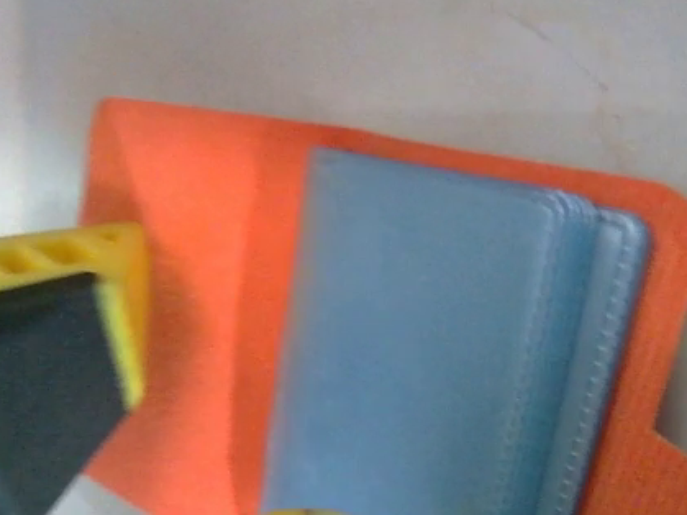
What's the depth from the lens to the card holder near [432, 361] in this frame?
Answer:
about 106 mm
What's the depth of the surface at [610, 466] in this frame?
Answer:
about 92 mm
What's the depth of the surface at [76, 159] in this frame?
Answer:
about 233 mm
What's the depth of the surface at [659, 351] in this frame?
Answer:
about 89 mm
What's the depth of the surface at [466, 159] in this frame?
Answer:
about 111 mm
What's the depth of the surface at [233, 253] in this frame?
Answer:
about 145 mm
